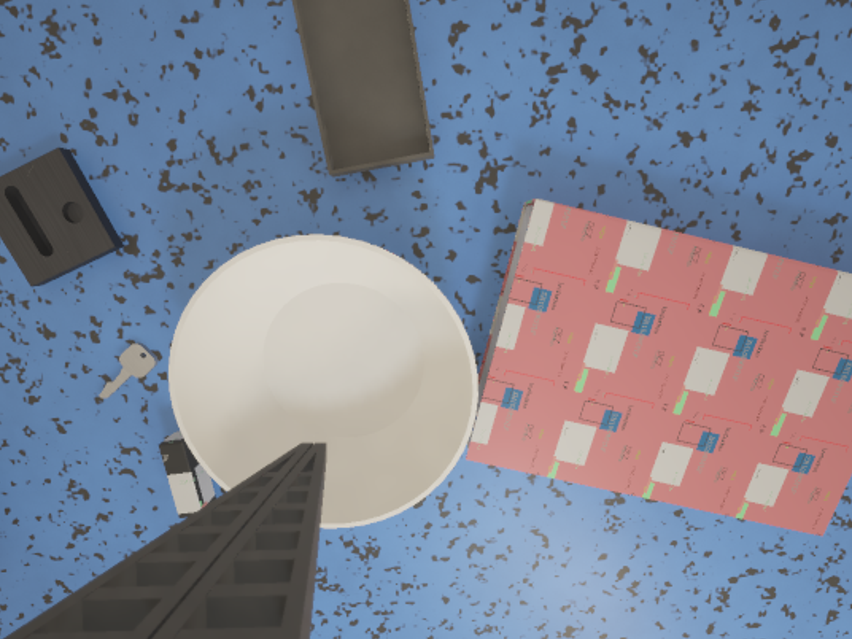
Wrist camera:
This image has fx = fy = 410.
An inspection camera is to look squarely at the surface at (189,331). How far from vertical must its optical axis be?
83°
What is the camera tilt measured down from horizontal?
78°
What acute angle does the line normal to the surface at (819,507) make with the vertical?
0°
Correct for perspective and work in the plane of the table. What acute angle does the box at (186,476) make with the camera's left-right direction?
82°
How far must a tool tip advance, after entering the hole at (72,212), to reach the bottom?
0.004 metres
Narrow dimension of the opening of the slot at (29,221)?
0.010 metres
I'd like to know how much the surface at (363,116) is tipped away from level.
0°
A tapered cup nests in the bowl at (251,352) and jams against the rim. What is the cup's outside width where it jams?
0.163 metres
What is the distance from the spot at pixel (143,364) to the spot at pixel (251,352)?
0.081 metres
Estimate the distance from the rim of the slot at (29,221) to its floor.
0.007 metres
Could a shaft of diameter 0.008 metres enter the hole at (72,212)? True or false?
True
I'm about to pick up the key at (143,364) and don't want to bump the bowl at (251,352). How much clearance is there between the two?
0.060 metres
